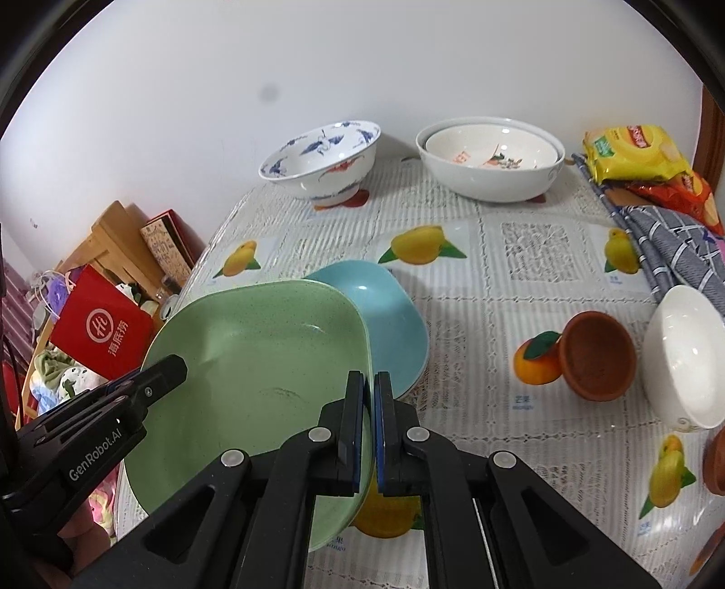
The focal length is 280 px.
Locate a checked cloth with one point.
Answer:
(671, 249)

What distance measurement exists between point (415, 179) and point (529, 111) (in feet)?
0.771

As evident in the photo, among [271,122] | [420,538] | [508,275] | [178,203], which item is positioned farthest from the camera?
[178,203]

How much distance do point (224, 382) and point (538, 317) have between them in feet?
0.818

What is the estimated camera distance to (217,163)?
0.473 metres

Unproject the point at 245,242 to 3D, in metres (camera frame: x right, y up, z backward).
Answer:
(-0.184, 0.100, -0.383)

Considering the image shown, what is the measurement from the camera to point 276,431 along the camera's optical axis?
0.140 meters

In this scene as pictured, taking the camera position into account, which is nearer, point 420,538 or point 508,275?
point 420,538

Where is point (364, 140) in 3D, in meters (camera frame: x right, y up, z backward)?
(-0.005, 0.258, -0.373)

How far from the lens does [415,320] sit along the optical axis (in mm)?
201

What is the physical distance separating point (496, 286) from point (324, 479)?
0.228 m

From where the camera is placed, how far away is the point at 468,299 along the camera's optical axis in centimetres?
23.9

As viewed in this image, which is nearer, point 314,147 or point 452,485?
point 452,485

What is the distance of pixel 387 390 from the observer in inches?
4.08

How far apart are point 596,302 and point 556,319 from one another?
5.5 centimetres

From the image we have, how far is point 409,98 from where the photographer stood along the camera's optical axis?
34.3 cm

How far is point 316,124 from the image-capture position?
400mm

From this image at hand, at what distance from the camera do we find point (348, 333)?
14.8cm

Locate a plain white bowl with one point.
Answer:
(684, 358)
